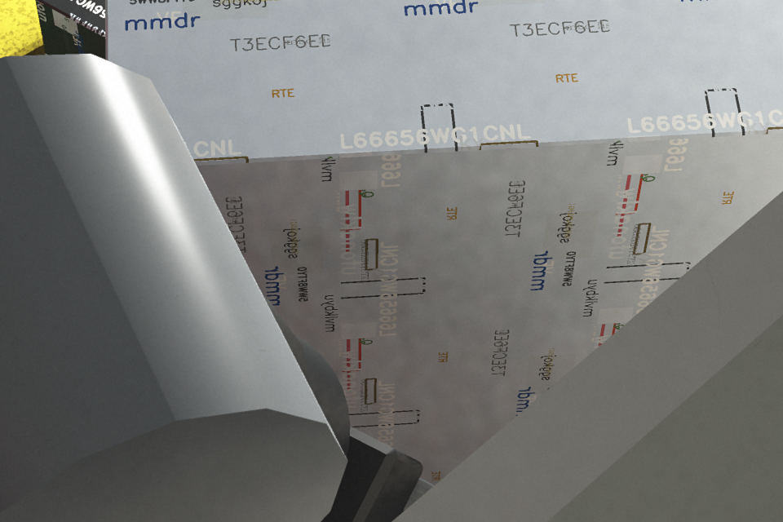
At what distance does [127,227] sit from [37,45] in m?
0.54

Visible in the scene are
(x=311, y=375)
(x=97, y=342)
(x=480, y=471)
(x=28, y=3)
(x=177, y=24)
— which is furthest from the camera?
(x=28, y=3)

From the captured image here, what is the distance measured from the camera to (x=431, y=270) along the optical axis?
63.9cm

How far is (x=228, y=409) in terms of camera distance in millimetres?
387

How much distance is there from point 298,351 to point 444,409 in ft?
0.72

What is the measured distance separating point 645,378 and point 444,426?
0.923ft

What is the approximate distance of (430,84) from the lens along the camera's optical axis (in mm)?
603

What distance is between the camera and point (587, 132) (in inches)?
23.40

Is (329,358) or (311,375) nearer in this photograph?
(311,375)

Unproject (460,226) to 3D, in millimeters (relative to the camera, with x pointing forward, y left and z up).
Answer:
(621, -19, 10)

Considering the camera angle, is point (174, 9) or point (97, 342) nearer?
point (97, 342)

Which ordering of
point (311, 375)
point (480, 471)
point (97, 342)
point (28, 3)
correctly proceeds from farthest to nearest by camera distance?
point (28, 3) → point (311, 375) → point (480, 471) → point (97, 342)

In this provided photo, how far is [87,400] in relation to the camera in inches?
15.05

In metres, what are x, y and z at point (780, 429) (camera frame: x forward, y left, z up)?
(0.507, -0.088, -0.038)

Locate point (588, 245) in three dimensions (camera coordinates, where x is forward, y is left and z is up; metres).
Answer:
(0.634, -0.056, 0.004)

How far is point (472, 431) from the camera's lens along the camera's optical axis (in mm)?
721

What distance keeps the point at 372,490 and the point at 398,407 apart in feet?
0.54

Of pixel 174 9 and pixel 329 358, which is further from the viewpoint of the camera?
pixel 329 358

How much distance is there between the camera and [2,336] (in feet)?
1.28

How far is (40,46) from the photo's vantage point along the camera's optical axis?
0.93m

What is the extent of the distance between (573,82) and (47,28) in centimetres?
27.1

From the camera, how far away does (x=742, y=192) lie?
0.62m

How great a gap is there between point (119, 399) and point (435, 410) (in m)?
0.33
